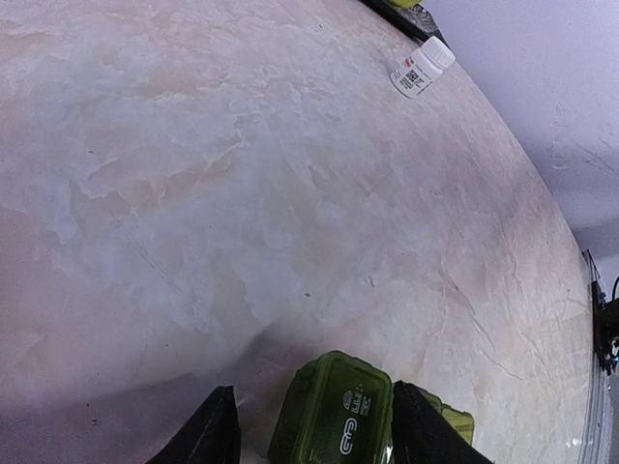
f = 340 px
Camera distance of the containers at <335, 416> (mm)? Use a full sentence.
The range from the camera to the containers at <335, 416> is 90 mm.
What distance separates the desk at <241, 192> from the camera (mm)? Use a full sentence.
The range from the camera to the desk at <241, 192> is 139 mm.
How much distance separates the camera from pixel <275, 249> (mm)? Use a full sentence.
Seen from the camera, pixel <275, 249> lies at a depth of 136 mm.
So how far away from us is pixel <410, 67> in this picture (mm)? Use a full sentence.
The z-distance from the camera to pixel <410, 67> is 272 mm.
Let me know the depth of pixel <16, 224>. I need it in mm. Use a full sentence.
Pixel <16, 224> is at a depth of 81 mm.
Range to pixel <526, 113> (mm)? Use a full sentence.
Pixel <526, 113> sits 563 mm from the camera.
